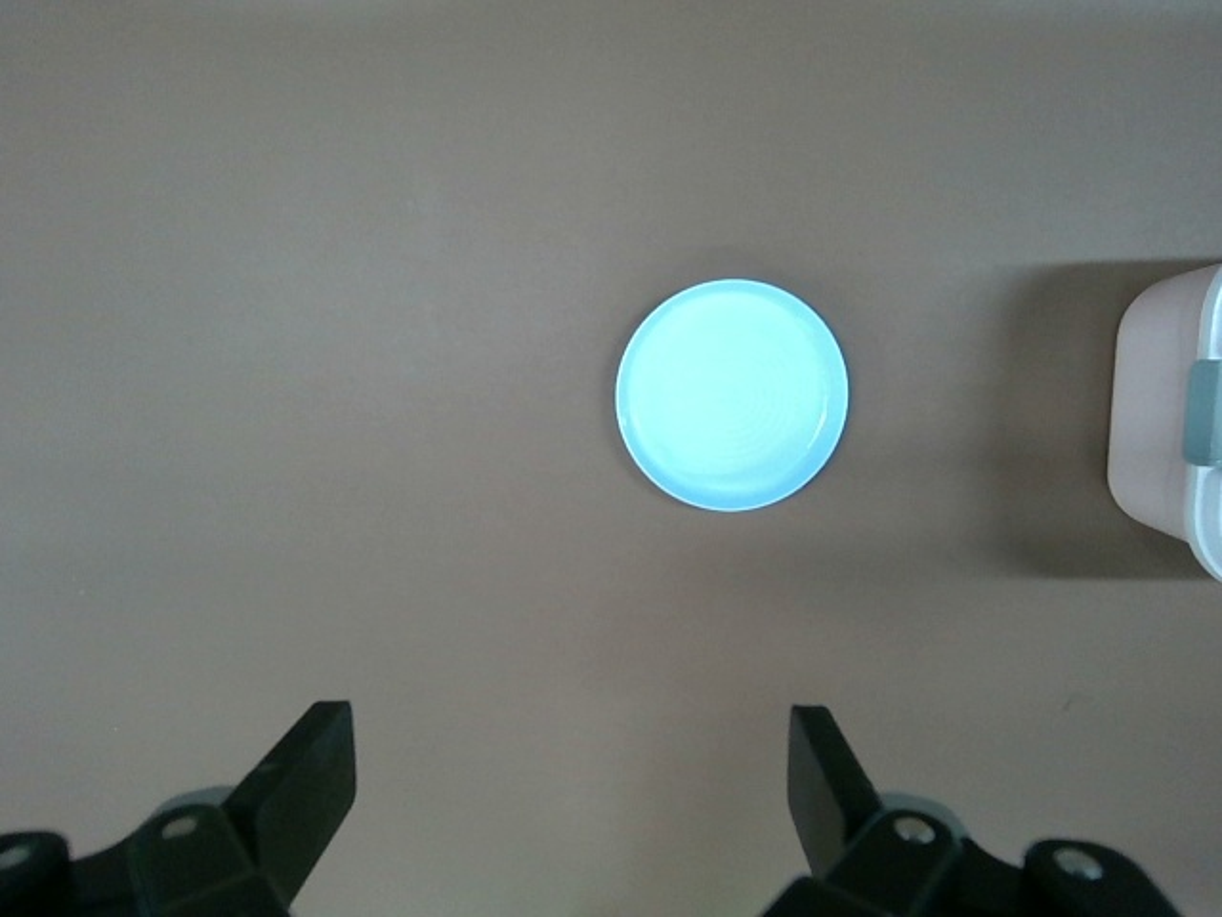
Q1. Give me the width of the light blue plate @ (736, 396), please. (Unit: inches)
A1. 7.4 in

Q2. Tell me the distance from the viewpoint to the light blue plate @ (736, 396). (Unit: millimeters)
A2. 608 mm

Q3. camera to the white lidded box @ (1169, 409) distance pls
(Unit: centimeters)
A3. 50.2 cm

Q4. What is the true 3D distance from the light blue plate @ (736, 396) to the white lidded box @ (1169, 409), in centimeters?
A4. 30.1 cm

